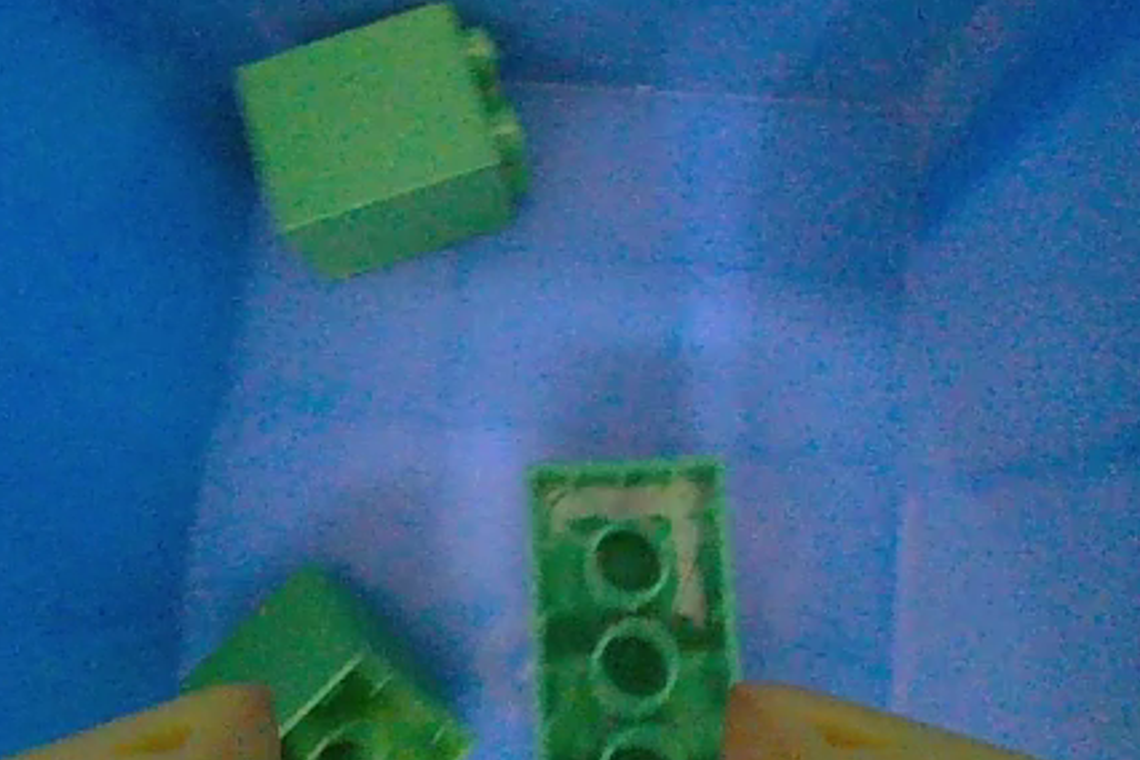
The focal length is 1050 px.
Is the green lego at (381, 124)'s pixel x-coordinate less than half the image width?
Yes
If you kept only the pixel columns with index below width / 2, would the green brick at (367, 739) still be visible?
Yes
Sorting the image centre and the green lego at (381, 124) by x descending, which comes first, the object or the centre?
The centre
